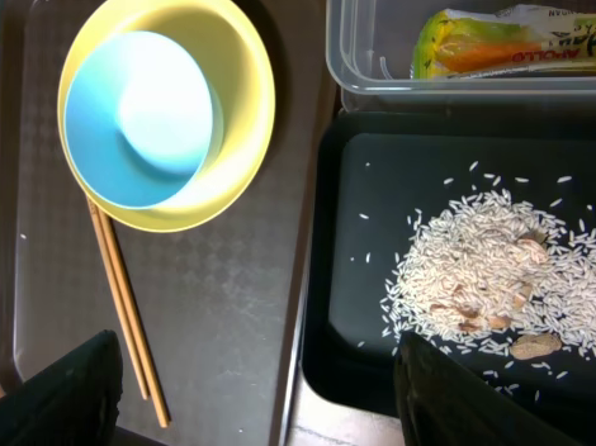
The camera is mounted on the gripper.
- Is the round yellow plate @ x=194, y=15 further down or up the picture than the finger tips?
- Up
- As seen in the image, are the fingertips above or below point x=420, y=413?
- Above
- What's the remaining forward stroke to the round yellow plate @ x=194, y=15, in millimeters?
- 264 millimeters
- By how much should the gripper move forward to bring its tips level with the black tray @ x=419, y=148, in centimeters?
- 19 centimeters
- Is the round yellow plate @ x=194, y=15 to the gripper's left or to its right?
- Left
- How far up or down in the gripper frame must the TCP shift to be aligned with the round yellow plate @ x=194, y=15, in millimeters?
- Up by 80 millimeters
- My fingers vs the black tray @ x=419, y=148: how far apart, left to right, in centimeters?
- Right by 11 centimeters
